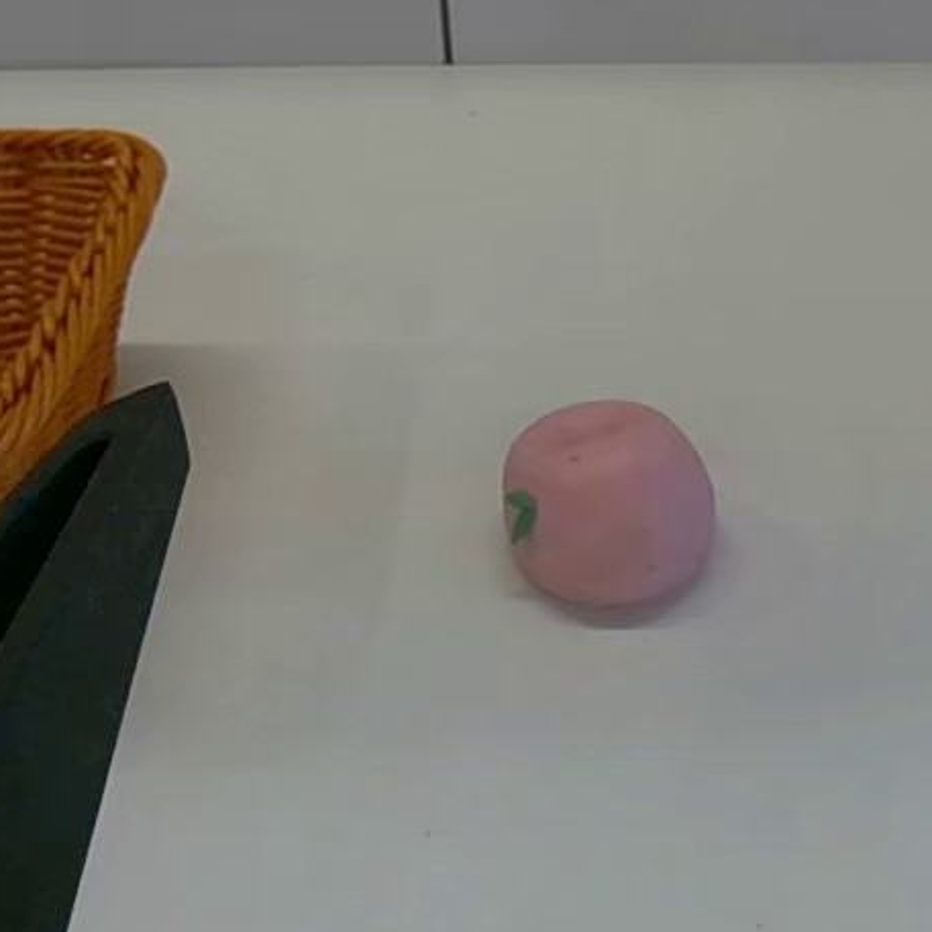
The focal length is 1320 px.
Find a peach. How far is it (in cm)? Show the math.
Location: (606, 502)
Edge pixels: (604, 400), (616, 620)
Apparent size = sqrt((616 - 604)**2 + (620 - 400)**2) = 220 px
True size ~ 6.5 cm
Distance from the camera = focal length * true size / apparent size = 1320 * 6.5 / 220 = 39.0 cm
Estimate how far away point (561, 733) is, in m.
0.367
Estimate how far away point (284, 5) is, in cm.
69.3
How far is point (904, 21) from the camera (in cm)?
69.0
